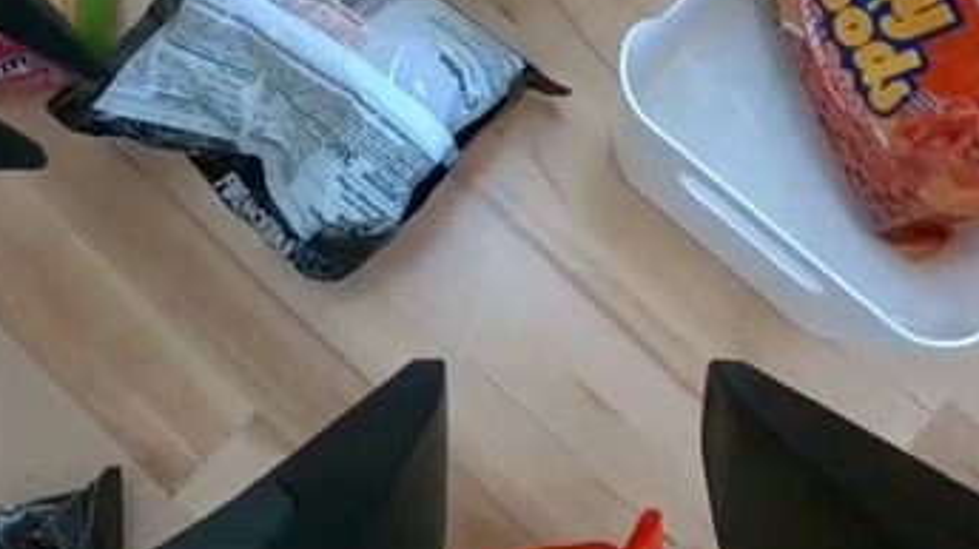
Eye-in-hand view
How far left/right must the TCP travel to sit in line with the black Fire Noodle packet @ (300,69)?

Something like 7.6 centimeters left.

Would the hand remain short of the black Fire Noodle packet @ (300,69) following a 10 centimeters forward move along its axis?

yes

